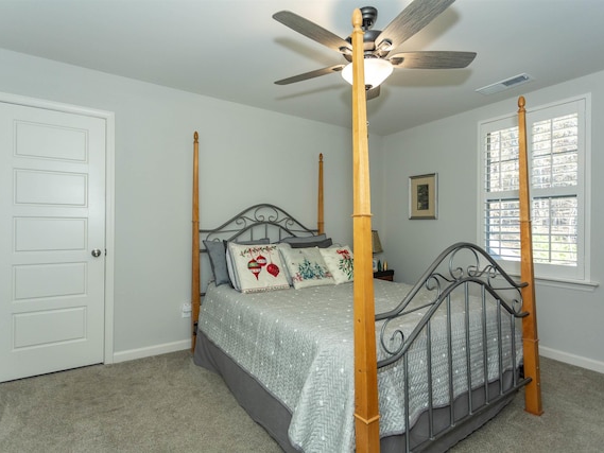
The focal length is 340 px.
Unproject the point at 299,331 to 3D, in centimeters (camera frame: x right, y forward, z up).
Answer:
(-1, 175, -54)

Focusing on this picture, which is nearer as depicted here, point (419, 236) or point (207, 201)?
point (207, 201)

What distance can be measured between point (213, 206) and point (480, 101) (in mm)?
2825

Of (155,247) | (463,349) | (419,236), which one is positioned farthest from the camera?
(419,236)

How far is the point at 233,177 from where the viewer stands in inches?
137

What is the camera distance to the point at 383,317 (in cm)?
138

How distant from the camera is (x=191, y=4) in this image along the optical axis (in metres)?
1.95

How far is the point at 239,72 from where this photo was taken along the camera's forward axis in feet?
9.16

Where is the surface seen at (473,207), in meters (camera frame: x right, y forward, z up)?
(1.82, 3.61, 0.20)

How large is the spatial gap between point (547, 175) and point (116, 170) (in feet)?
12.3

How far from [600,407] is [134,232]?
11.9 feet

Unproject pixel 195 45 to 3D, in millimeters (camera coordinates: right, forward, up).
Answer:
(-741, 2382, 1267)

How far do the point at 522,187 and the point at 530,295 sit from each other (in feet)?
2.16

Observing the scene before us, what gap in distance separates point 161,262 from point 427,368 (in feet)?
7.91

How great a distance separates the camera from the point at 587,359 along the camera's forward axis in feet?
9.22

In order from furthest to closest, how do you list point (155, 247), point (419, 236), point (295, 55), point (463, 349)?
point (419, 236) > point (155, 247) > point (295, 55) > point (463, 349)

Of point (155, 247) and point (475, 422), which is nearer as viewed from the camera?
point (475, 422)

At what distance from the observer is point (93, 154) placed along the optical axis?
281 cm

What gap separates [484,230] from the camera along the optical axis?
3511mm

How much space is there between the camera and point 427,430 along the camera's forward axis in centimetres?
162

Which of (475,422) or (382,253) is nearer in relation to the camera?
(475,422)

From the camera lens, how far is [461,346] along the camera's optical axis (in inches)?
71.2

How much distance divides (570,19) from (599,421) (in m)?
2.40
